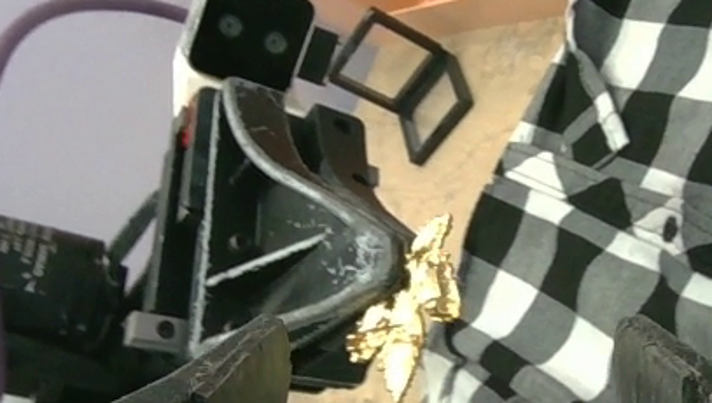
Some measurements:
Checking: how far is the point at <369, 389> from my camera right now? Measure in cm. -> Around 56.5 cm.
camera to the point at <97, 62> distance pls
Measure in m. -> Maybe 0.709 m.
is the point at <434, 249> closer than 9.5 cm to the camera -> No
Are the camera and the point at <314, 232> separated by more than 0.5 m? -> No
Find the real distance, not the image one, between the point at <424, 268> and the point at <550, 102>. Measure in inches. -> Around 12.8 in, point to point.
